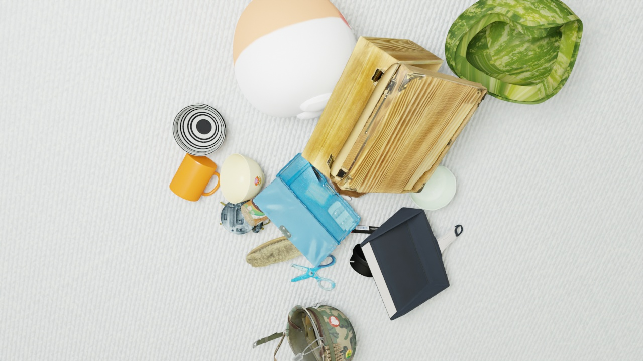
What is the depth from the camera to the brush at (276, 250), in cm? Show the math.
Opposite edges: (246, 261), (294, 246)
Physical size parallel to the image plane ≈ 13.0 cm
Apparent size = √((294 - 246)² + (261 - 246)²) = 50 px
Focal length ≈ 460 px
Distance = focal length · physical size / apparent size = 460 · 13.0 / 50 = 119.6 cm
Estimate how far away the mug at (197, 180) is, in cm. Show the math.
Opposite edges: (208, 157), (185, 199)
Physical size parallel to the image plane ≈ 11.6 cm
Apparent size = √((208 - 185)² + (199 - 157)²) = 48 px
Distance = focal length · physical size / apparent size = 460 · 11.6 / 48 = 111.2 cm
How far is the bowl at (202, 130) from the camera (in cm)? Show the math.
Opposite edges: (172, 130), (226, 130)
Physical size parallel to the image plane ≈ 12.6 cm
Apparent size = 226 - 172 = 54 px
Distance = focal length · physical size / apparent size = 460 · 12.6 / 54 = 107.3 cm
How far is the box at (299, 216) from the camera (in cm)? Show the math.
Opposite edges: (276, 175), (340, 242)
Physical size parallel to the image plane ≈ 22.3 cm
Apparent size = √((340 - 276)² + (242 - 175)²) = 93 px
Distance = focal length · physical size / apparent size = 460 · 22.3 / 93 = 110.3 cm
